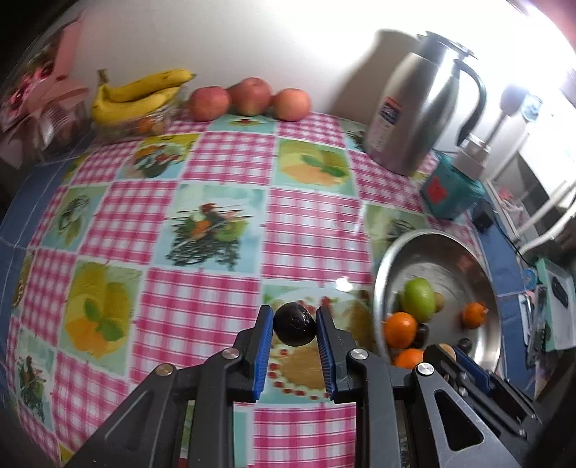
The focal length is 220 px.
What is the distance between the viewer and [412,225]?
281 mm

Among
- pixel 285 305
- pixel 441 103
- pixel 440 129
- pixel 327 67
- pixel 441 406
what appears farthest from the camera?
pixel 327 67

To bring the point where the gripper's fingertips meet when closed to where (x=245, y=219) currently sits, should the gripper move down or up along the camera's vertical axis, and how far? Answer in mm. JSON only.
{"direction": "up", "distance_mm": 73}

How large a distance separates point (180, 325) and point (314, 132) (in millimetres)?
358

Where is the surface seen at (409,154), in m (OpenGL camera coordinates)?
(0.194, 0.164, -0.302)

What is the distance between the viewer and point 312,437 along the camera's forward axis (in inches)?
5.71

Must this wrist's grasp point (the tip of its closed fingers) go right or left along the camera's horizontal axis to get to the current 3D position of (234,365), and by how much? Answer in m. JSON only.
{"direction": "left", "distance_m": 0.020}

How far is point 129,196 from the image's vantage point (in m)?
0.230

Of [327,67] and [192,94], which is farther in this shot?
[327,67]

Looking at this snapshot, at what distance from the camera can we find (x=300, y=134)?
1.106ft

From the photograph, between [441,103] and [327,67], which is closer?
[441,103]

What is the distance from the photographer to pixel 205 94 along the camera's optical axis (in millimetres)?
285

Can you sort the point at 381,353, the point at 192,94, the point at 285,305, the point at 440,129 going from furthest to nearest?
the point at 192,94, the point at 440,129, the point at 381,353, the point at 285,305

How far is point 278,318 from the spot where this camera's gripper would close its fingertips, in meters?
0.019

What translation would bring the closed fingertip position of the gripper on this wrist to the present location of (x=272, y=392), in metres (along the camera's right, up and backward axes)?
(-0.016, -0.085, -0.033)

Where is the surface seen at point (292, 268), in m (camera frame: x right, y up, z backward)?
(0.001, -0.015, -0.221)

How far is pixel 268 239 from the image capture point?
23.3cm

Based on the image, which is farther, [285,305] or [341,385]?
[285,305]

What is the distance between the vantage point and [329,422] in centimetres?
15.5

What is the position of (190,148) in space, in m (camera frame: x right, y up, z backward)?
(-0.153, 0.159, -0.282)

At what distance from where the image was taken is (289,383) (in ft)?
0.556

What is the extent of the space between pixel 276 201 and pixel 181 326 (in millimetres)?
174

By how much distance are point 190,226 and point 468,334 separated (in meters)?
0.379

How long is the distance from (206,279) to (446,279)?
29.8cm

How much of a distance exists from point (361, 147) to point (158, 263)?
0.368m

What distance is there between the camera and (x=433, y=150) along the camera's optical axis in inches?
17.05

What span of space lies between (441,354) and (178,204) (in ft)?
0.985
